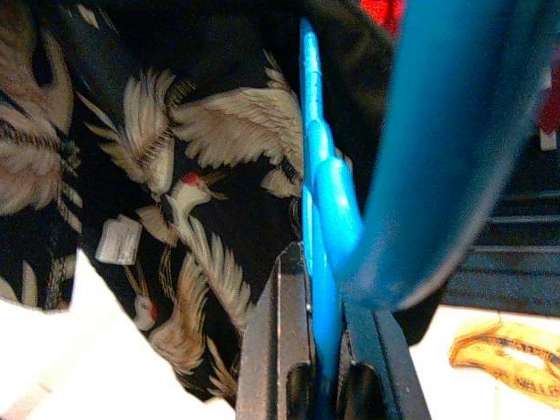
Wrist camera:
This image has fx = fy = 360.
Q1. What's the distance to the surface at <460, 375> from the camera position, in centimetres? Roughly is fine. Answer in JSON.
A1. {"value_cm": 85}

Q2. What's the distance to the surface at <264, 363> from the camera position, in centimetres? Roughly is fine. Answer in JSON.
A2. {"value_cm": 7}

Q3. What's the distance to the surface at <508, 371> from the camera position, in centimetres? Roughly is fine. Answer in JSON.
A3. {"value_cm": 81}

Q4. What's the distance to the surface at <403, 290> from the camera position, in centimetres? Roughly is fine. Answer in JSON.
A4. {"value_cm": 6}

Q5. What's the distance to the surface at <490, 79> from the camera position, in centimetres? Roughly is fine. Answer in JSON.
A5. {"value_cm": 6}

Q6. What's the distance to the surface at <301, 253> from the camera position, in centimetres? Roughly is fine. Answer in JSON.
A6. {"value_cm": 9}

